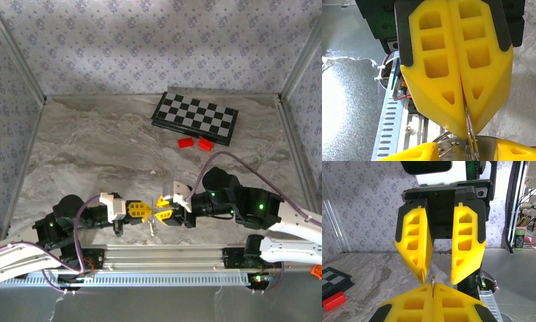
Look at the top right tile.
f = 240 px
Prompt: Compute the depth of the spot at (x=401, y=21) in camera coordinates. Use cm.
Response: Roughly 11.6 centimetres.

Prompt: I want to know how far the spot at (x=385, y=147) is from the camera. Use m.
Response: Roughly 0.422 metres.

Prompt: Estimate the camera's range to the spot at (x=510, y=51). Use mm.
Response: Roughly 102 millimetres.

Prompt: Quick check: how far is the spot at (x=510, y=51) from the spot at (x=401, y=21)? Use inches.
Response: Roughly 2.1 inches.

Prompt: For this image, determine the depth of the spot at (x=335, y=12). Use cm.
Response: Roughly 67.7 centimetres.

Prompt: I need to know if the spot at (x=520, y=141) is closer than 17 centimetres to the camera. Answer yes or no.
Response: No.

